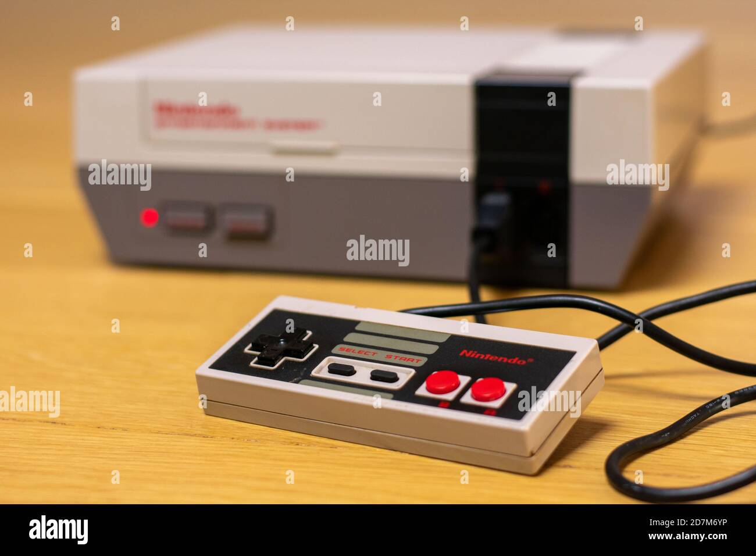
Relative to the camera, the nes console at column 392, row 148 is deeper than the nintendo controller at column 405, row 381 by 130 mm.
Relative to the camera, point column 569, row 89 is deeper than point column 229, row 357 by 80 mm.
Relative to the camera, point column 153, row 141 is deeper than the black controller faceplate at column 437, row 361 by 144 mm.
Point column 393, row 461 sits 479 mm from the camera.
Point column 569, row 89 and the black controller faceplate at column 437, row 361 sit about 149 mm from each other.
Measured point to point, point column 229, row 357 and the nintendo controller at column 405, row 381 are 64 mm apart.
